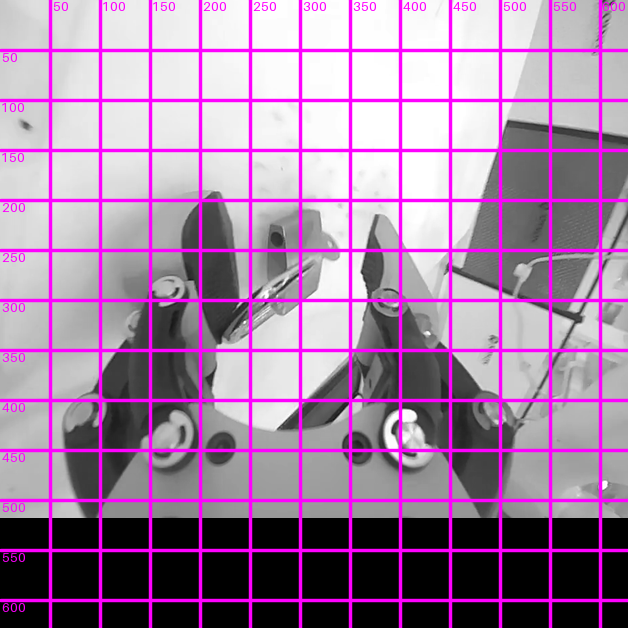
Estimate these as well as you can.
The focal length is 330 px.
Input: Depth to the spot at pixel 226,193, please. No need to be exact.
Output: About 12 cm.
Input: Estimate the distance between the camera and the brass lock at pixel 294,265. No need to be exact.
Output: It's about 14 cm away.
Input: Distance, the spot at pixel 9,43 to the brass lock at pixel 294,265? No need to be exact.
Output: 11 cm
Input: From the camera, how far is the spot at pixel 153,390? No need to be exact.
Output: Estimated at 7 cm.
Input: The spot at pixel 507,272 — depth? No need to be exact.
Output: Approximately 302 cm.
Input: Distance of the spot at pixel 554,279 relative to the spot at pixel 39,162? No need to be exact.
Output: Estimated: 340 cm.
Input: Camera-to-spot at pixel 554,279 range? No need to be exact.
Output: Looks like 275 cm.
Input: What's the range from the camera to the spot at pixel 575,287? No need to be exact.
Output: Maybe 267 cm.
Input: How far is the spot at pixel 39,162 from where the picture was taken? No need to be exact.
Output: I'd estimate 7 cm.
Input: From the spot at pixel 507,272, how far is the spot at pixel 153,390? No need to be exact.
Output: The distance is about 345 cm.
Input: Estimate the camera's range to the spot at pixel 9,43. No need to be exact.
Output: Somewhere near 6 cm.
